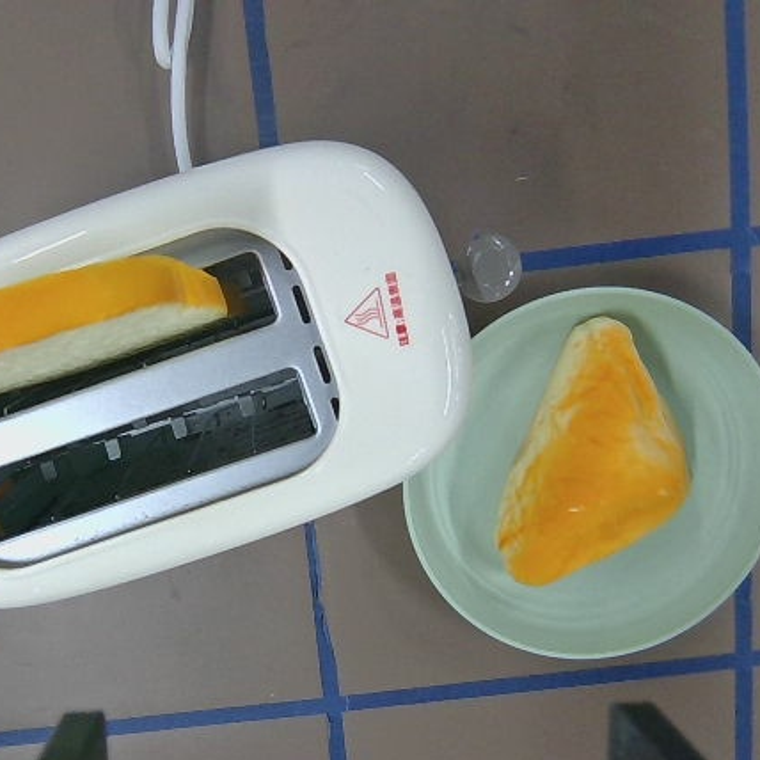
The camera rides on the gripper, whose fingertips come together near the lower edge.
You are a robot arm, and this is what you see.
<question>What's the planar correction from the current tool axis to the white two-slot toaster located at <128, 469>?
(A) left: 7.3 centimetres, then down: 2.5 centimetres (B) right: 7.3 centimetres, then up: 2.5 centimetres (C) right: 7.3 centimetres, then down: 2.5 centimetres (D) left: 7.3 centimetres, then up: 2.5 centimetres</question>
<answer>D</answer>
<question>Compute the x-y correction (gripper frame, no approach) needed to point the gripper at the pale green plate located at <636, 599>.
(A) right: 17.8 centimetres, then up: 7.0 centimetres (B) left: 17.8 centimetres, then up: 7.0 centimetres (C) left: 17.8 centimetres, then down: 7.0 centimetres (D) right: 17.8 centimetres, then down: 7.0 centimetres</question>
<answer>D</answer>
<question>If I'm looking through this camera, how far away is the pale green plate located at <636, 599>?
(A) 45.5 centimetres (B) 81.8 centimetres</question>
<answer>A</answer>
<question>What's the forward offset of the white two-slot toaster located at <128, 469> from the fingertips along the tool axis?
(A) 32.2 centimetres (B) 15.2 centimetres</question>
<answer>B</answer>
